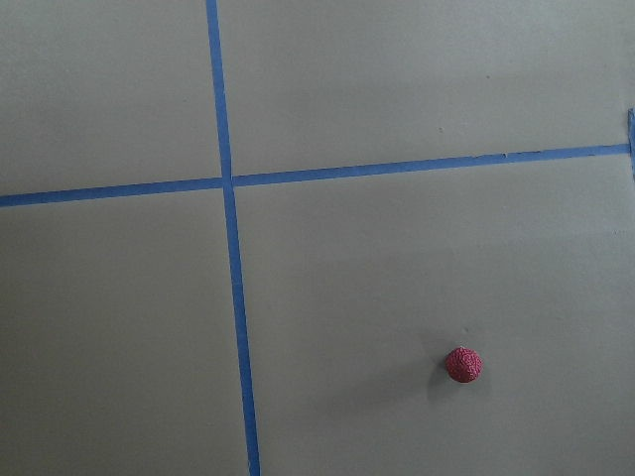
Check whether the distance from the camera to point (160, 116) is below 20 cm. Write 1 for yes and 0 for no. 0
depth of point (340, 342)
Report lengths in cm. 41.9 cm.
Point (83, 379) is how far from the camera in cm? 39.9 cm.
